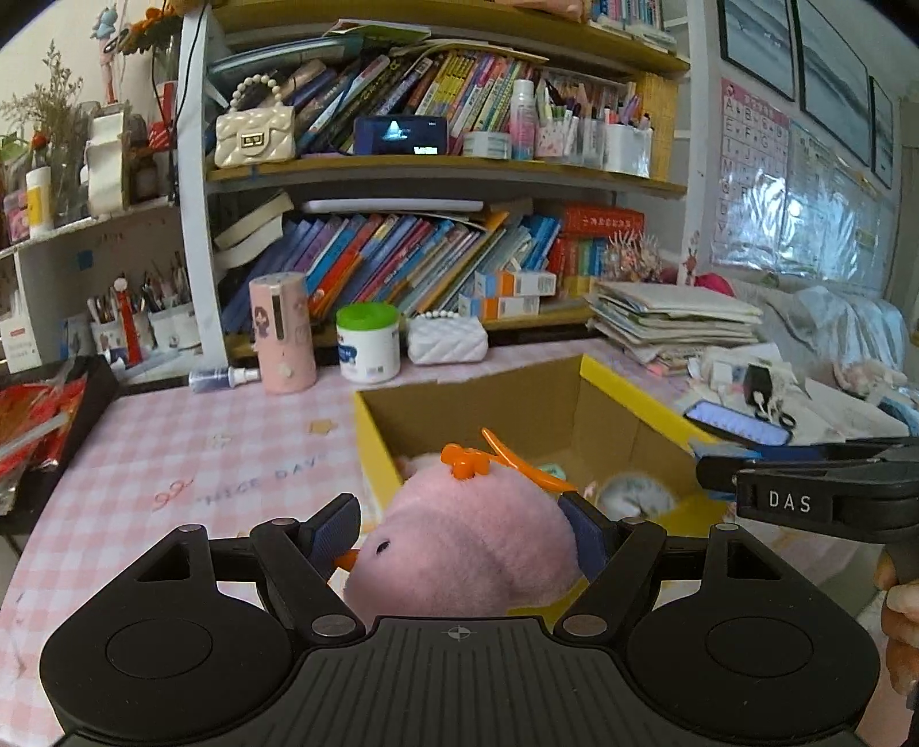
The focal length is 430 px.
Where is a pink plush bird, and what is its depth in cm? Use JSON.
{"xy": [459, 546], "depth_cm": 10.4}
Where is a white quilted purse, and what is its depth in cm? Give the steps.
Pixel: (447, 338)
Edges: (406, 340), (487, 334)
Apparent span = sqrt((487 - 406)^2 + (340 - 334)^2) = 81 px
Physical span: about 12.4 cm
Depth = focal length * physical span / apparent span = 430 * 12.4 / 81 = 65.8 cm
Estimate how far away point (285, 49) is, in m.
0.436
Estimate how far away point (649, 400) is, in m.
0.349
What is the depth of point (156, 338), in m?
0.692
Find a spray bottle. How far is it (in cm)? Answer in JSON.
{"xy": [224, 379], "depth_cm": 57.8}
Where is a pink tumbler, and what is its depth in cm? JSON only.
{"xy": [281, 332], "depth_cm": 53.8}
